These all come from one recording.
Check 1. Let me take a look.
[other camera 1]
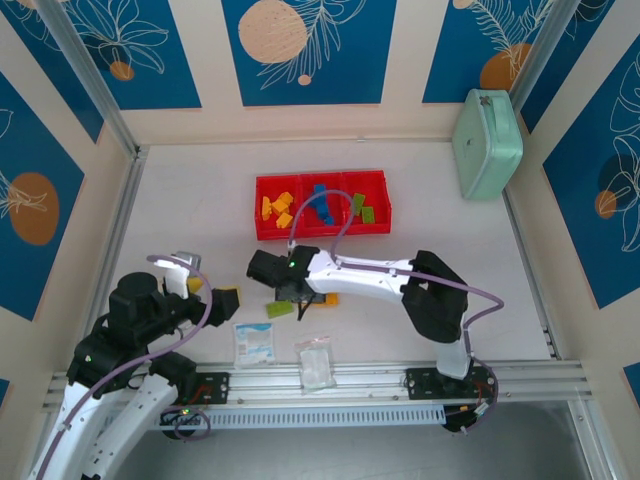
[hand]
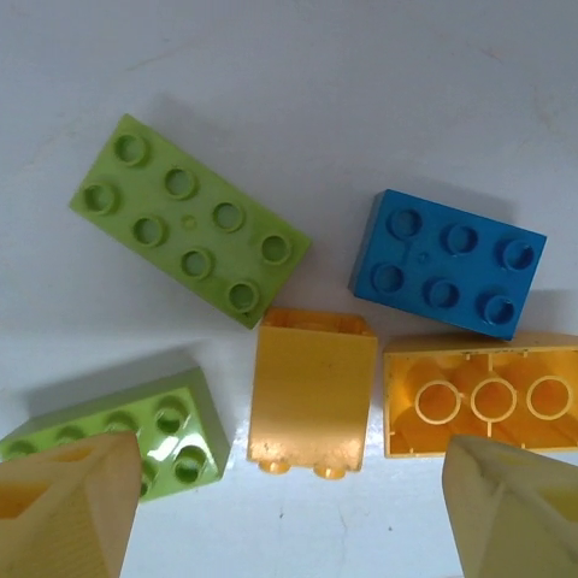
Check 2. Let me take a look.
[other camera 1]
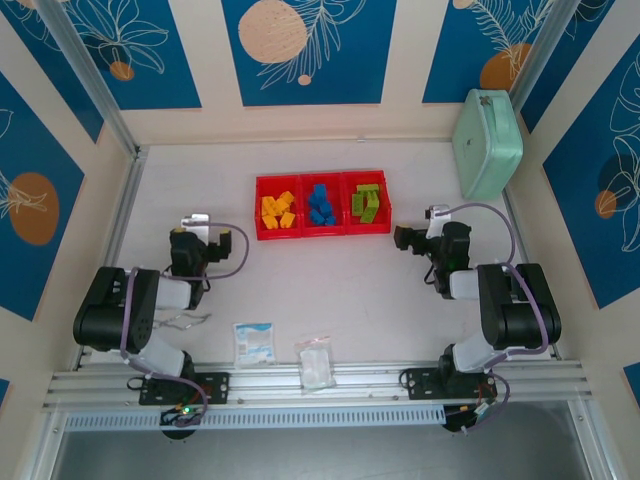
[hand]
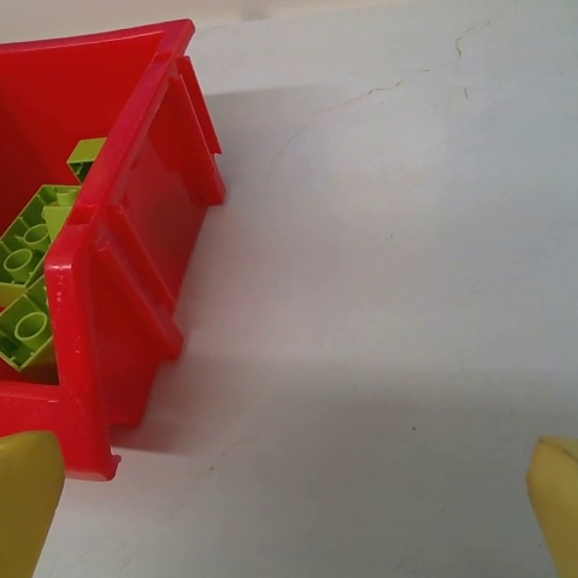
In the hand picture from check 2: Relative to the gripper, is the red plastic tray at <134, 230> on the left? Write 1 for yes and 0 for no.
1

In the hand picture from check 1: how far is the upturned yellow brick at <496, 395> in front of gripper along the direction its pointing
4 centimeters

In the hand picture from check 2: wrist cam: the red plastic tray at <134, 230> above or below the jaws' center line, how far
2 centimeters up

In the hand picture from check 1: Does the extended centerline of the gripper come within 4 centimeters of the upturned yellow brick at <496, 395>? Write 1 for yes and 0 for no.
0

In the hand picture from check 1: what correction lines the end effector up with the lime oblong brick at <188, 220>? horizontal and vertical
3 centimeters to the left, 3 centimeters up

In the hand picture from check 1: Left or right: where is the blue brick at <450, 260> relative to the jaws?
right

